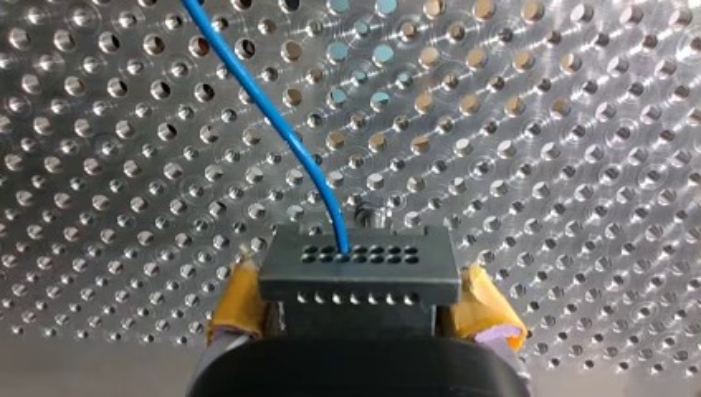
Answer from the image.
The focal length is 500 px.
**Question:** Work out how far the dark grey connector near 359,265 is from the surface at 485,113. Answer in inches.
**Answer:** 5.6 inches

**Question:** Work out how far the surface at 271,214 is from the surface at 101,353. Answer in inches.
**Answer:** 5.9 inches

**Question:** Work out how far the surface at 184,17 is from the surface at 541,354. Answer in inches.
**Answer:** 10.1 inches

